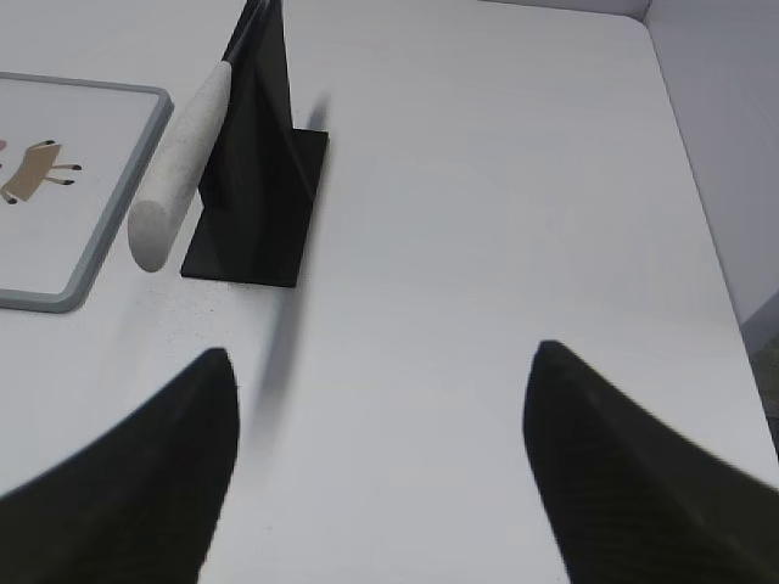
Operator: width of the handle? (in centimeters)
Robot: 2.1
